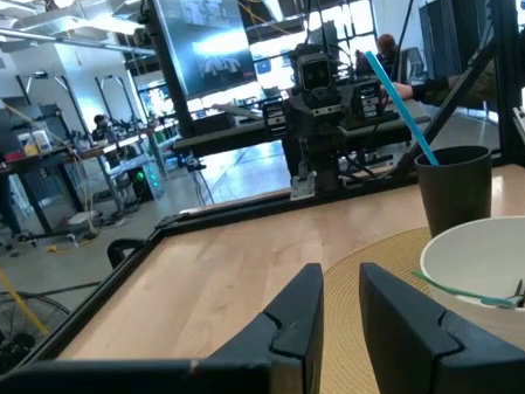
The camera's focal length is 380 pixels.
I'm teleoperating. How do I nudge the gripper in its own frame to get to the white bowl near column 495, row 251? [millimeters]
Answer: The TCP reaches the white bowl near column 495, row 251 after a tool-frame translation of 178 millimeters to the right, 110 millimeters down and 238 millimeters forward.
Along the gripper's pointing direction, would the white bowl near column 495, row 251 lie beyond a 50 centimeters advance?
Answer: no
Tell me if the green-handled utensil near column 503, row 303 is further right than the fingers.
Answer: yes
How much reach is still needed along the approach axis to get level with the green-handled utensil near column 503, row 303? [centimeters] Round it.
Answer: Looks like 13 centimeters.
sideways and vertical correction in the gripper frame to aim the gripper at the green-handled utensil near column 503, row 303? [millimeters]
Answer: Shift 131 millimeters to the right and 97 millimeters down.
